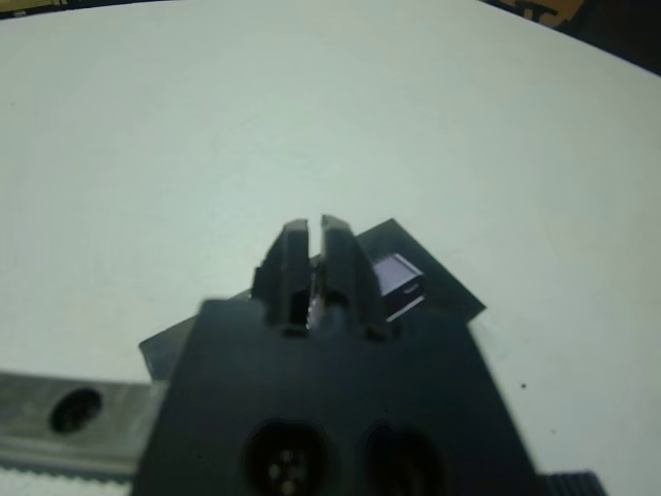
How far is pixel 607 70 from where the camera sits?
0.34 m

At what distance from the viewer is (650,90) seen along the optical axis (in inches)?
12.66

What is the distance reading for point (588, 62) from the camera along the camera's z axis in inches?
13.76

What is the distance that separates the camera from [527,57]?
13.33 inches

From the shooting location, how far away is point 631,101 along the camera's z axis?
11.75 inches

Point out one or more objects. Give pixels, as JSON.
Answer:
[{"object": "lid", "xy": [399, 277]}]

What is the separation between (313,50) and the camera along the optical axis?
12.14 inches

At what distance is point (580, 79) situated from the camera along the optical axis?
0.32 m
